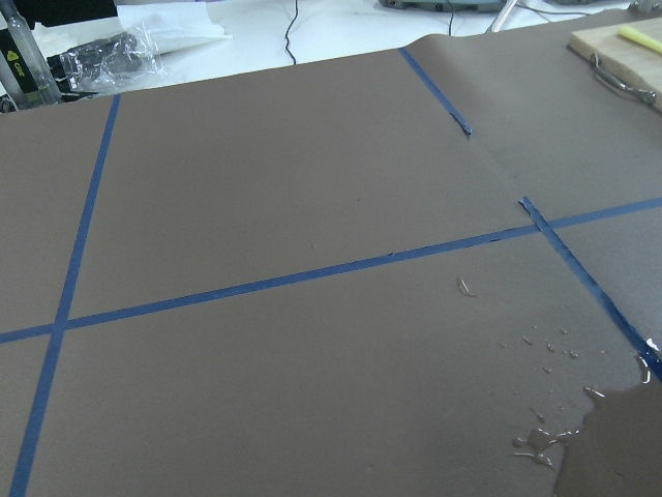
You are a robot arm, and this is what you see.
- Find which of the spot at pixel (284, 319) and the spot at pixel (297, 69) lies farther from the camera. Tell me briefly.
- The spot at pixel (297, 69) lies farther out.
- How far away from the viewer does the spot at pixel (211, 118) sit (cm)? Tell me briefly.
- It's about 58.8 cm away.
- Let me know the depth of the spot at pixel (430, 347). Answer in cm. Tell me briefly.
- Roughly 33.6 cm.
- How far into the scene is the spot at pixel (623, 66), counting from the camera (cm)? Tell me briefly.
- Around 57.1 cm.
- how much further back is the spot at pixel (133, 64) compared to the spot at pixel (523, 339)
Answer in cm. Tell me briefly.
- It's 53.2 cm deeper.
